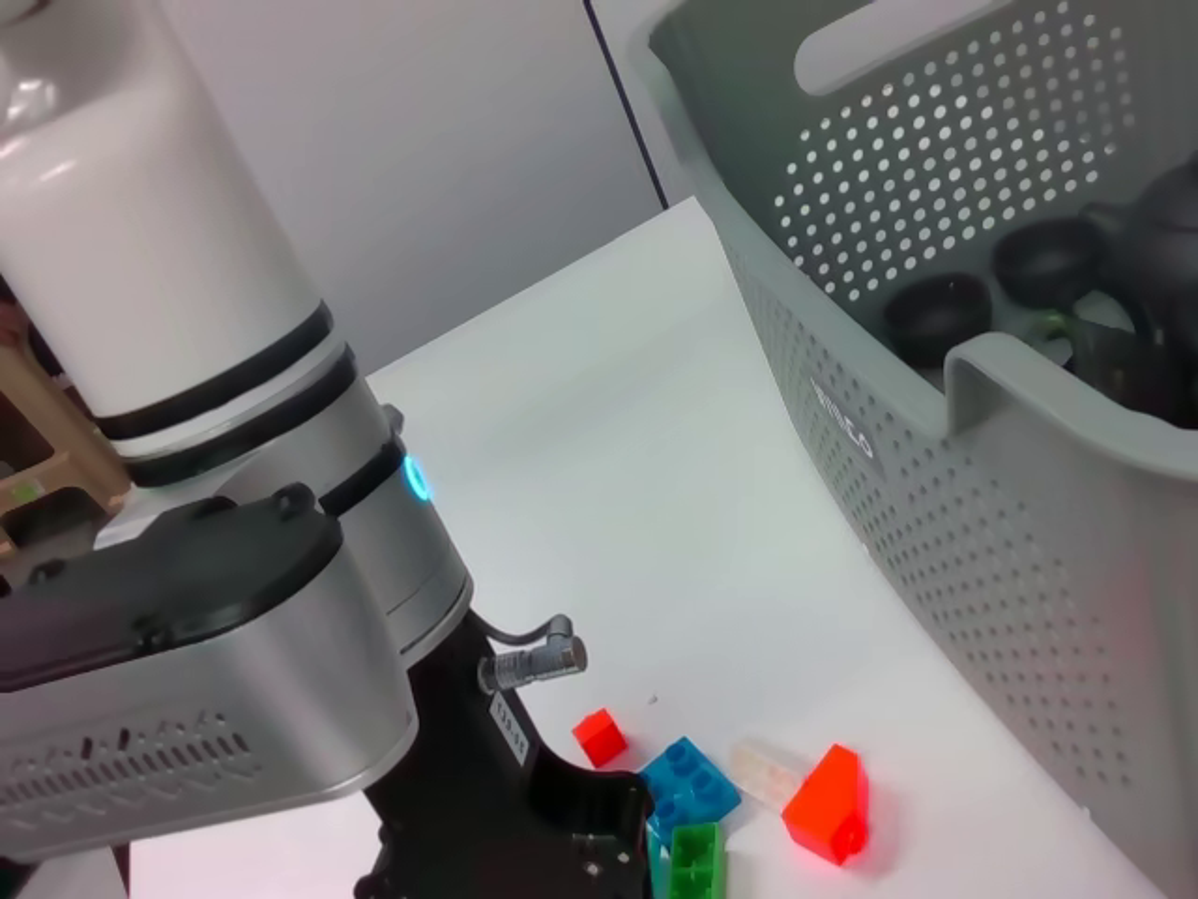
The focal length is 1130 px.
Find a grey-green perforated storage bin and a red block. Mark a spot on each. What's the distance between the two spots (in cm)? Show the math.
Grey-green perforated storage bin: pixel (974, 471), depth ≈ 26.7 cm
Red block: pixel (599, 735), depth ≈ 42.4 cm
Offset in the image plane ≈ 13.4 cm
Depth offset = 42.4 − 26.7 = 15.7 cm
Distance = √(offset in the image plane² + depth offset²) = √(13.4² + 15.7²) = 20.6 cm
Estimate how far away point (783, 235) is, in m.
0.513
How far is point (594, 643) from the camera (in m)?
0.484
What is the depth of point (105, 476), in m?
2.522
